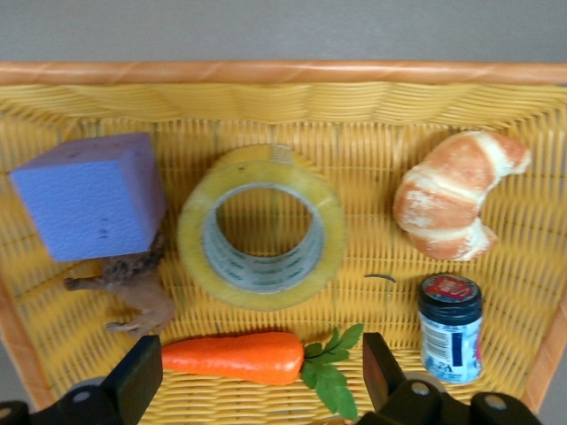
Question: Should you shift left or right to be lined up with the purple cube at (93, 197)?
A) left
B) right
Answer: A

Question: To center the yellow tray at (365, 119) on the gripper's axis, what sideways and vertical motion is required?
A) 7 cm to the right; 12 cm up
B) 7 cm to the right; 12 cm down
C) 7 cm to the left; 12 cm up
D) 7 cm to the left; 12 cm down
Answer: A

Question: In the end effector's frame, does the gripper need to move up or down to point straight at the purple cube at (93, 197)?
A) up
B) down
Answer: A

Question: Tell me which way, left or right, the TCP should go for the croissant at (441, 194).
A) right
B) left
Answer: A

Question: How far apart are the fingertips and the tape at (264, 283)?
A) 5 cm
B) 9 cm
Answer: B

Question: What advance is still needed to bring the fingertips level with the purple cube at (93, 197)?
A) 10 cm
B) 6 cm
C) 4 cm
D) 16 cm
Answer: C

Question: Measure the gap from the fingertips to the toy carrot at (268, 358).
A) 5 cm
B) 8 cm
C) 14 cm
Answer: C

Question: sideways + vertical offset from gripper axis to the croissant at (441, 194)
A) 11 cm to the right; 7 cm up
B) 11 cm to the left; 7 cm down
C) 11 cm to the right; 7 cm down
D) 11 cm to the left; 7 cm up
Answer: A

